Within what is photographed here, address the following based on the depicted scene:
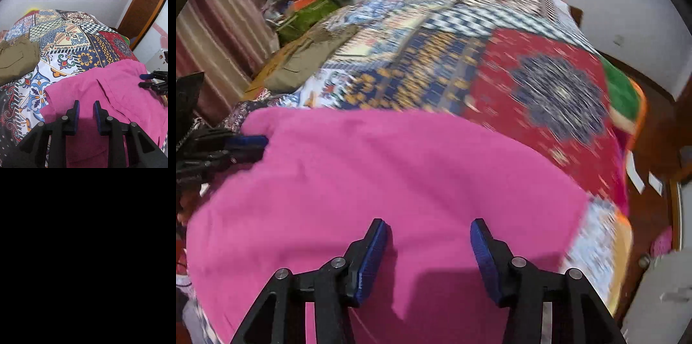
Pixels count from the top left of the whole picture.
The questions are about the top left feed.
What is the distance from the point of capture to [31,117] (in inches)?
4.21

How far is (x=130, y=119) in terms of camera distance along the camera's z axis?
0.121 meters

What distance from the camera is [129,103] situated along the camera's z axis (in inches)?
5.55

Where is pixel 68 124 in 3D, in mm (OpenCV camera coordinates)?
(-16, 39, 68)

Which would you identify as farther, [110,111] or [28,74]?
[28,74]

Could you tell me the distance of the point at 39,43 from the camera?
0.250 metres

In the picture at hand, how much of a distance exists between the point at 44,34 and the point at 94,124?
411mm

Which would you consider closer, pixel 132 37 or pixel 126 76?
pixel 126 76

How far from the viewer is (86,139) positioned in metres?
0.094

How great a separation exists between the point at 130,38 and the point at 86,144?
86.34 inches

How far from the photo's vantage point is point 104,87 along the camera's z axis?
0.463ft

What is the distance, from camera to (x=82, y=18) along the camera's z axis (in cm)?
37.2

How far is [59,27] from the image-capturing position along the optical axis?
246 millimetres

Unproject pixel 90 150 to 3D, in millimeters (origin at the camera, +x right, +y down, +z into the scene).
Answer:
(9, 99, 85)

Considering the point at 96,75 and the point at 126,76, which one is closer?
the point at 96,75

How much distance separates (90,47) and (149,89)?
0.234 m

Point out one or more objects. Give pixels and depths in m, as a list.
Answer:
- patchwork bedspread (65, 38): 0.207 m

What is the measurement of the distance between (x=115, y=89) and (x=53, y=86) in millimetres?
115
